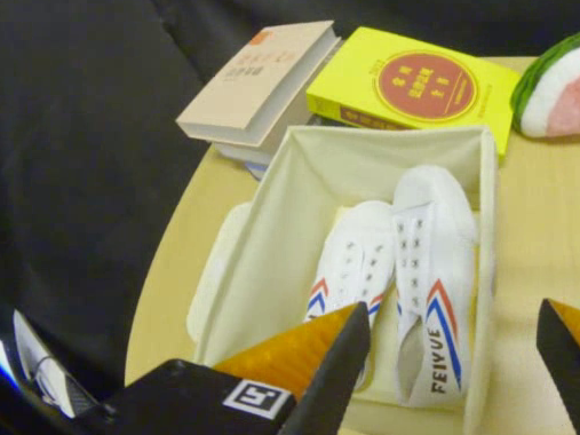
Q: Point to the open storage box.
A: (270,232)
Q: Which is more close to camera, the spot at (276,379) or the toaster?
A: not in view
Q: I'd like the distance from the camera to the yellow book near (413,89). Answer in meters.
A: 0.406
